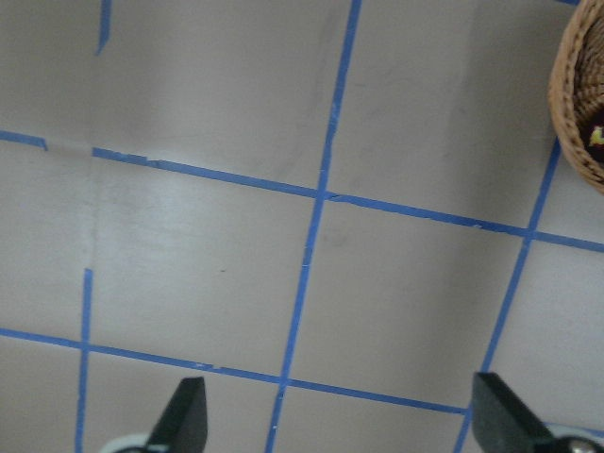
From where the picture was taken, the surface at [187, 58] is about 0.444 meters away.
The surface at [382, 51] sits 0.439 meters from the camera.
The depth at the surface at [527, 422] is 0.113 meters.
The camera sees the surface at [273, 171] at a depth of 0.472 meters.
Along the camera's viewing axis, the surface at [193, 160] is 0.471 meters out.
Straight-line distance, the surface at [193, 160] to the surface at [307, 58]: 0.159 meters.
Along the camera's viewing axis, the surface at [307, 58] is 0.442 meters out.
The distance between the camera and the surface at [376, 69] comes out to 0.443 meters.
